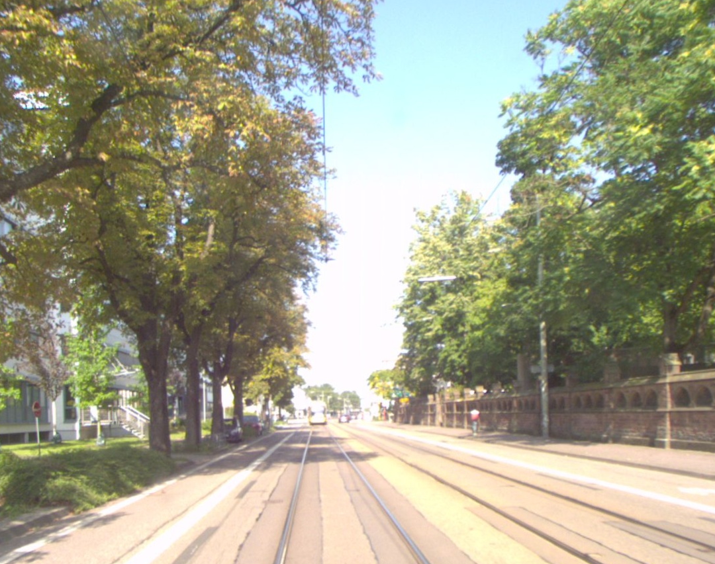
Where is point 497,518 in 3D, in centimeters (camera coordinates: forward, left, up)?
(880, -214, -356)

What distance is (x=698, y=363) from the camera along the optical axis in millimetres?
33543

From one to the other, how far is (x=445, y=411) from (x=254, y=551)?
145 ft

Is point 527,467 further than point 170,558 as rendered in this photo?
Yes

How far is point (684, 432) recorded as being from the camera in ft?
58.0

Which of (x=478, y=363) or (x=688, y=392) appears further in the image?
(x=478, y=363)

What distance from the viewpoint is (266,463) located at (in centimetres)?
1857

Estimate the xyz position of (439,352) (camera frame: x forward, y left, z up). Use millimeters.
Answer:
(58823, -7743, -6824)

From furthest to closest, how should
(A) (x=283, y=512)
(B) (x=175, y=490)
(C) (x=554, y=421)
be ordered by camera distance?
(C) (x=554, y=421) → (B) (x=175, y=490) → (A) (x=283, y=512)

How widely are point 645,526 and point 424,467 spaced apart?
8.93 m

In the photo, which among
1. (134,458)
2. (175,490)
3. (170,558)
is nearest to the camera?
(170,558)

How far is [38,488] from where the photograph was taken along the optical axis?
9.94 metres

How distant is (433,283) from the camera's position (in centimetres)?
5345

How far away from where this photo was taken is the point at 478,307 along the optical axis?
46.6m

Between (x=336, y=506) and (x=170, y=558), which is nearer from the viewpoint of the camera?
(x=170, y=558)

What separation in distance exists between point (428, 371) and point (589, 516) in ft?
176

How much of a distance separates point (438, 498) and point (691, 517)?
13.3 ft

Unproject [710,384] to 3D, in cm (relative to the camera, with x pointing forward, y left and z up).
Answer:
(1684, -946, -284)

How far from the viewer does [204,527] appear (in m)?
8.15

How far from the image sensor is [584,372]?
28434 millimetres

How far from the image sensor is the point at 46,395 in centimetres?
3754

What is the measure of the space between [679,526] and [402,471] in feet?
28.0

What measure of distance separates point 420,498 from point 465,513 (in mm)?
1792
